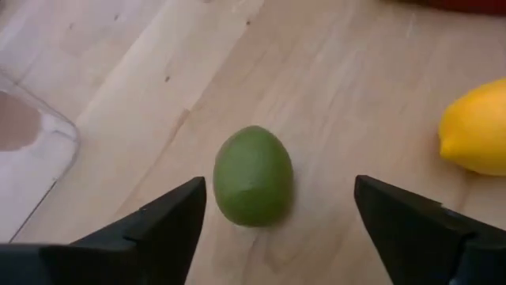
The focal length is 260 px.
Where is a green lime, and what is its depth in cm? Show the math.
Position in the image: (254, 171)
Endpoints: (253, 126), (253, 226)
Span in the image = 226 - 126 = 100 px
Real span ~ 5.8 cm
Distance = focal length * real span / span in the image = 260 * 5.8 / 100 = 15.1 cm
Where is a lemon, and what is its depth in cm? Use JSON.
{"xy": [473, 121], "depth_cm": 12.8}
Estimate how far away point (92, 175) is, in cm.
20.3
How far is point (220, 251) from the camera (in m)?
0.169
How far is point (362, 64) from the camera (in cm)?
19.2
